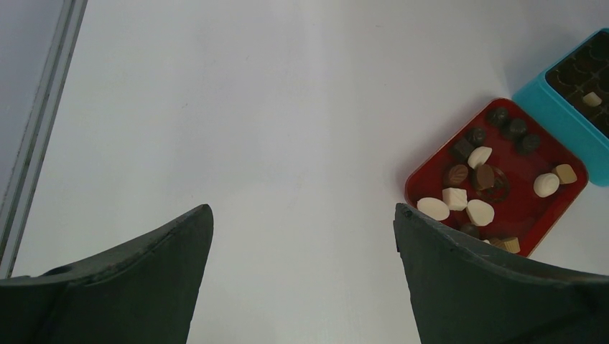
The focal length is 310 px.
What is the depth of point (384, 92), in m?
0.45
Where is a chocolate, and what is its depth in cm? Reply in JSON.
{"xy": [457, 172], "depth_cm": 40.3}
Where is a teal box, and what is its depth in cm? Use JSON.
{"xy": [574, 120], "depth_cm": 40.9}
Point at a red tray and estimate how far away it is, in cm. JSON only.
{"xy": [527, 213], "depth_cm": 41.0}
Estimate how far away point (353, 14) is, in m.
0.49
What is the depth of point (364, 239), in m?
0.38
